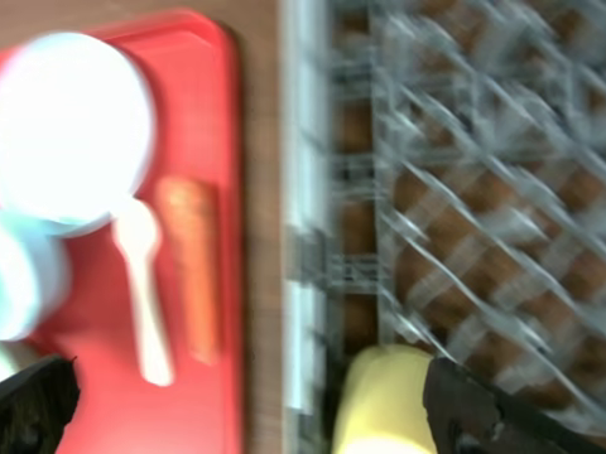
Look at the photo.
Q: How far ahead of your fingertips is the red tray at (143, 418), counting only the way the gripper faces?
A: 17.5 centimetres
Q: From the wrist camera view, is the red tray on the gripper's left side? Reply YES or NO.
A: YES
